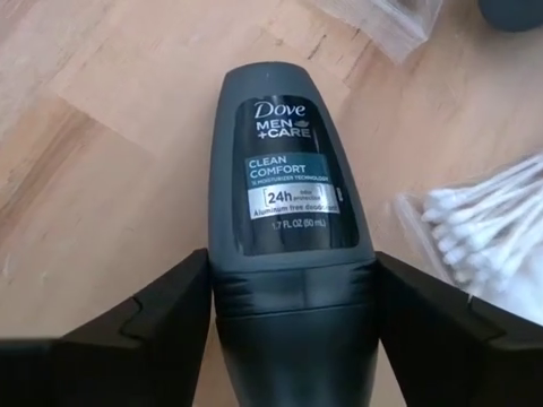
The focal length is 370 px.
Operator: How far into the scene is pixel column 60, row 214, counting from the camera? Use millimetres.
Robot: Around 119 mm.
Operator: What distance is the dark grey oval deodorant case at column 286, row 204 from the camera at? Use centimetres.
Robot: Approximately 9.4 cm.
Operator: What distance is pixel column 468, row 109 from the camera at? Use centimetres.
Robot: Depth: 15.5 cm.
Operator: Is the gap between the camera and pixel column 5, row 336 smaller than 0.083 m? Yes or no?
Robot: no
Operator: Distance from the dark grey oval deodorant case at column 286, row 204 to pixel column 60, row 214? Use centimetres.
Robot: It comes to 7.8 cm.
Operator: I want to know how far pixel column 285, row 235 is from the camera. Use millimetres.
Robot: Roughly 91 mm.
